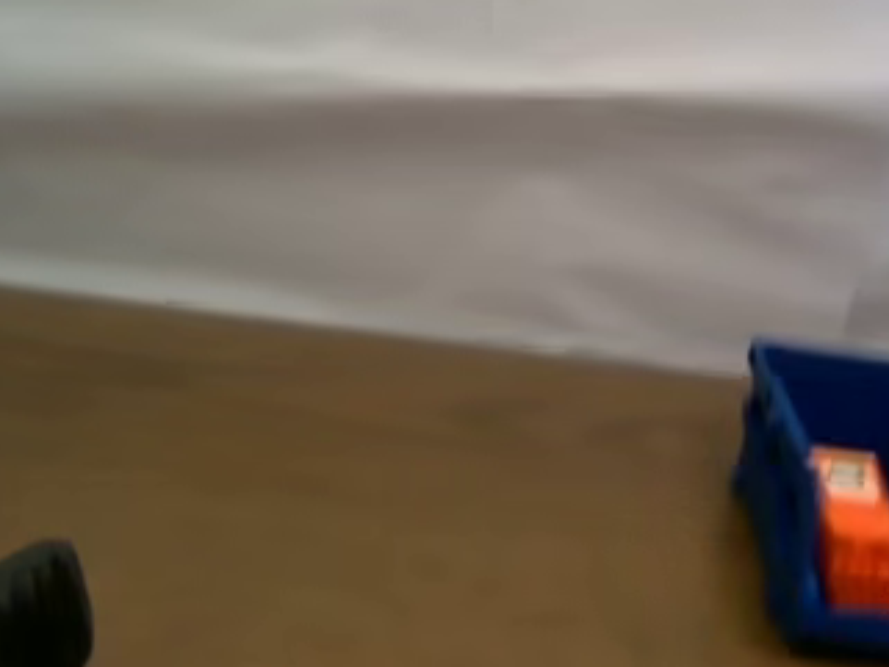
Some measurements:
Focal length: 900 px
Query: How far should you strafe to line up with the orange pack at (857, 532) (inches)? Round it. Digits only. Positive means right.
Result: +6
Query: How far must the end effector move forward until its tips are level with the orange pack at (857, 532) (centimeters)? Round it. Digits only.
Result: 25
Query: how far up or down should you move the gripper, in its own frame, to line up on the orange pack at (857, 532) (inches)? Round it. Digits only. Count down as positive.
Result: +8
